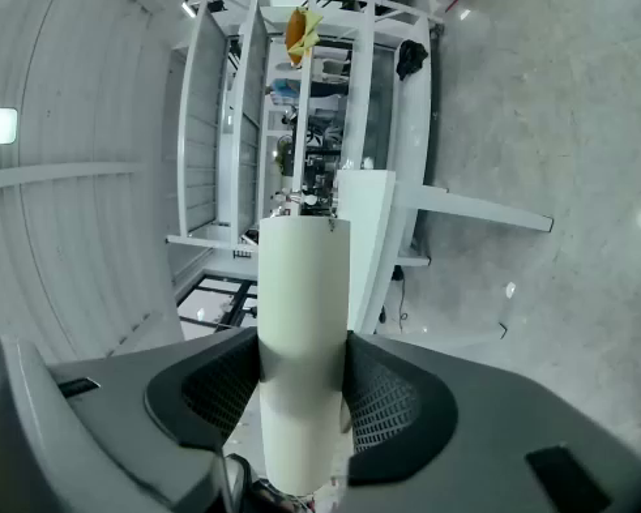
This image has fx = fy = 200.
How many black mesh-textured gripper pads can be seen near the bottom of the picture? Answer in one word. Two
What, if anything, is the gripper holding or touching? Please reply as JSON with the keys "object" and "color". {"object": "cylinder", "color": "off-white"}
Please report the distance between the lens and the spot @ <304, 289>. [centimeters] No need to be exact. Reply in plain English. 8 cm.
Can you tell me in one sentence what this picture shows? A wide-angle view from a gripper shows a pale cylinder held between two dark textured pads, with a white frame structure, a cluttered area behind it and a shiny grey floor to the right.
